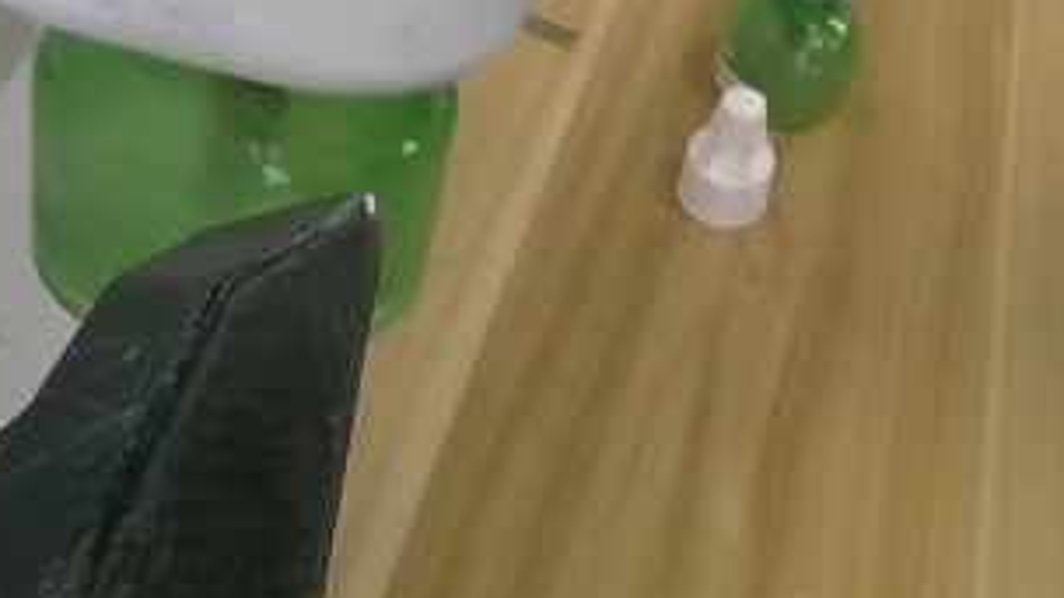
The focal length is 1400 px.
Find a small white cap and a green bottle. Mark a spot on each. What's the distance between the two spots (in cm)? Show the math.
Small white cap: pixel (726, 155), depth ≈ 40.7 cm
Green bottle: pixel (796, 40), depth ≈ 42.8 cm
Difference across the image ≈ 4.1 cm
Depth difference = 42.8 - 40.7 = 2.1 cm
Straight-line distance = √(difference across the image² + depth difference²) = √(4.1² + 2.1²) = 4.6 cm
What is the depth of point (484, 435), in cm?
35.4
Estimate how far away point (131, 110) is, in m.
0.117
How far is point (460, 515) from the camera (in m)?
0.337
